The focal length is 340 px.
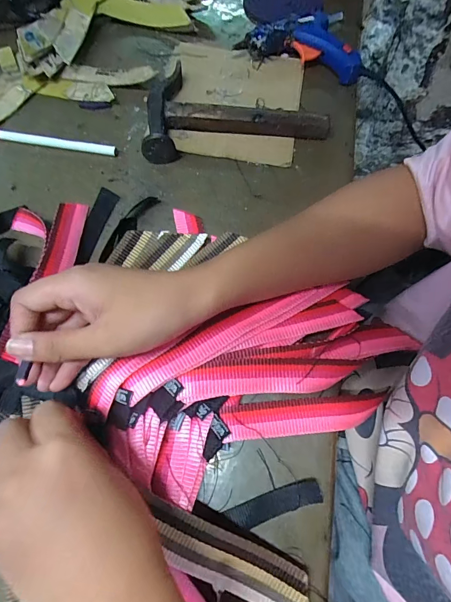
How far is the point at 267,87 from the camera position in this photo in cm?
38.3

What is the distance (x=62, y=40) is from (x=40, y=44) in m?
0.025

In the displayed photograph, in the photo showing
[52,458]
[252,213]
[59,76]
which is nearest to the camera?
[52,458]

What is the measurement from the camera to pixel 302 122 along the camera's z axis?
0.338 m

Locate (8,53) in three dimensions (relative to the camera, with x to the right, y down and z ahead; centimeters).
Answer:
(-25.7, -29.4, 38.8)

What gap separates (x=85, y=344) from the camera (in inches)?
7.75

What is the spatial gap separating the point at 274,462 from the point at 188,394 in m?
0.085

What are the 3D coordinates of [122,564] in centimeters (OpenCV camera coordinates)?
(-4.7, 12.0, 15.8)

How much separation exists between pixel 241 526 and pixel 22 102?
46.6 cm

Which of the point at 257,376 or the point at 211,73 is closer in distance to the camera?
the point at 257,376

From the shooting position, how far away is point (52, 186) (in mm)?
333

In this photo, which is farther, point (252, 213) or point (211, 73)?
point (211, 73)

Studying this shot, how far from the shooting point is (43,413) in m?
0.194

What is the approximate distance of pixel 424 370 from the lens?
0.834ft

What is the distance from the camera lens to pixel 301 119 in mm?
337

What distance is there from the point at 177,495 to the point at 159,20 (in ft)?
1.664

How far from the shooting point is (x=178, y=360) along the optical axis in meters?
0.244

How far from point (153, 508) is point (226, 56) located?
0.461m

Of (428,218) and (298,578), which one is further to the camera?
(428,218)

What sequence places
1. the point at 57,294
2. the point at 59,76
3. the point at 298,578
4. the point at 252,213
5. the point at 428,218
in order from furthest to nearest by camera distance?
the point at 59,76
the point at 252,213
the point at 428,218
the point at 298,578
the point at 57,294

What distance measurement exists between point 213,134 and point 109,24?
0.218 metres

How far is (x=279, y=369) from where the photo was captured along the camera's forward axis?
0.826ft

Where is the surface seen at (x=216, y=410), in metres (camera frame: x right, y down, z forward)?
(-0.007, 0.080, 0.251)
